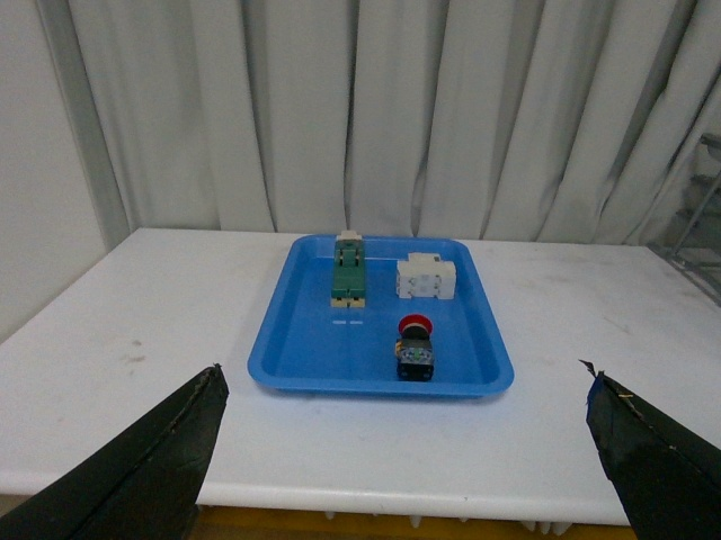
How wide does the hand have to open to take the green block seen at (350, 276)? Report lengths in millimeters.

43 mm

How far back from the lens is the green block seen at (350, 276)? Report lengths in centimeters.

58.7 cm

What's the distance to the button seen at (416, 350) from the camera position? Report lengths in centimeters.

46.1 cm

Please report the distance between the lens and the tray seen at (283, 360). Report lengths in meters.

0.489 m

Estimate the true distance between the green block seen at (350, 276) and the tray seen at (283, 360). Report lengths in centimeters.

15.2 cm

